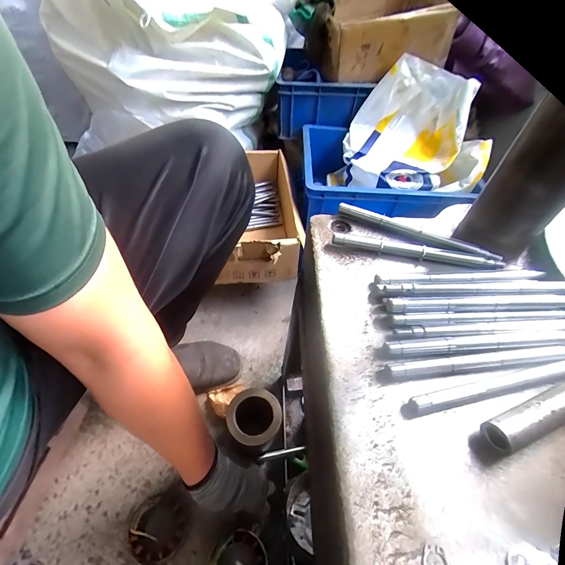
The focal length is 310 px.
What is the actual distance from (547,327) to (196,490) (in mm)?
462

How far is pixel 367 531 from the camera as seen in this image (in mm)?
174

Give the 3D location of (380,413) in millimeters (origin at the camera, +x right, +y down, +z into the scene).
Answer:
(67, 90, 215)

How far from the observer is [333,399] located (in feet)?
0.718

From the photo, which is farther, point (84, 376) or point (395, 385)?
point (84, 376)

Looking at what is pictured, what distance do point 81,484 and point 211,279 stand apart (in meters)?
0.433

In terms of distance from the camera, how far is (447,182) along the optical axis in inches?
27.58

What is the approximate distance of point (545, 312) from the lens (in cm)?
26.1

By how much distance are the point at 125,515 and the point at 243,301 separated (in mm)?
467

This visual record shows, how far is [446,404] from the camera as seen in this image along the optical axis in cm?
21.4

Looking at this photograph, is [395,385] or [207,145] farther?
[207,145]

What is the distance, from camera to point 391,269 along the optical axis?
0.308m

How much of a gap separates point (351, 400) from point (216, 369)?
0.466 metres

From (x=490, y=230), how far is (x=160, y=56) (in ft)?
2.676

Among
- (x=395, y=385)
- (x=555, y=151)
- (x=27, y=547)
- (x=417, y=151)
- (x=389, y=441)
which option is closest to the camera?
(x=389, y=441)

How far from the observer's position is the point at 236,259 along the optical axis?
2.074 feet

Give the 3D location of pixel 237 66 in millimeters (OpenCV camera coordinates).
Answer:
(-107, -508, 737)

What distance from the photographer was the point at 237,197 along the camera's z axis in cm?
36.2

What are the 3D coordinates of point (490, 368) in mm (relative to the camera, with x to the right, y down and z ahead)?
(156, 64, 234)

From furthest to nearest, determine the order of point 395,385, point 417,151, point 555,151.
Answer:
point 417,151 > point 555,151 > point 395,385

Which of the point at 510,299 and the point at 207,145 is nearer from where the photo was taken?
the point at 510,299

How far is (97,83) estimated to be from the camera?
2.444 ft

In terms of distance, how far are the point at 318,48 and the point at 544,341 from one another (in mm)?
847
